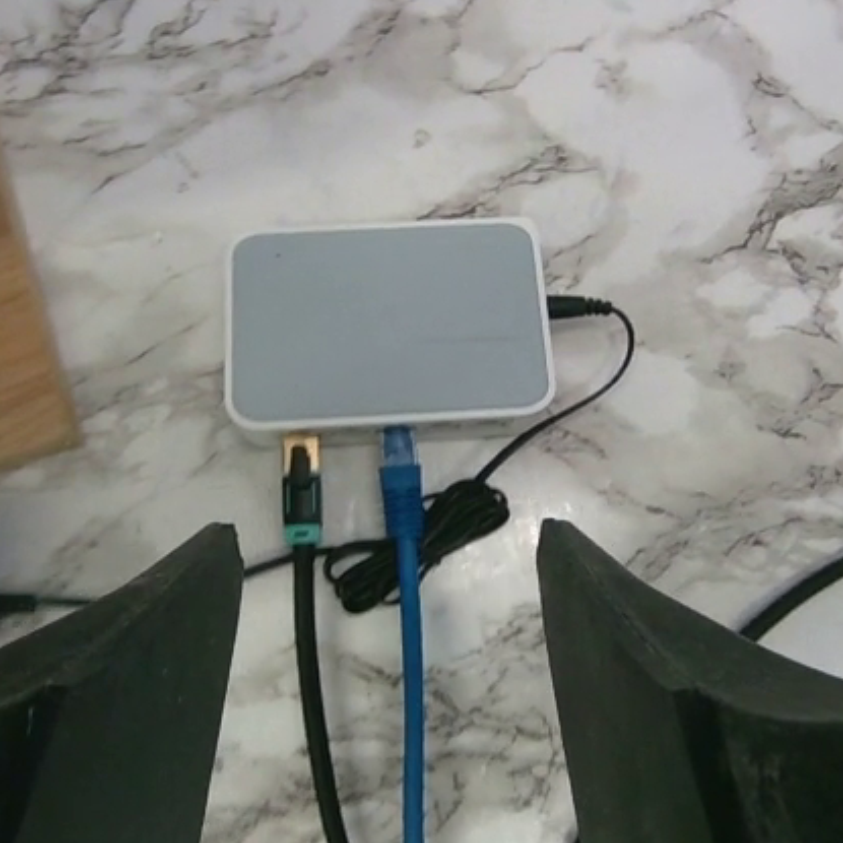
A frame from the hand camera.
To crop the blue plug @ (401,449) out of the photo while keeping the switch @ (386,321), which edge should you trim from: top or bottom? Bottom
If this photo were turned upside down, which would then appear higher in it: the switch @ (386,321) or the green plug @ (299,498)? The green plug
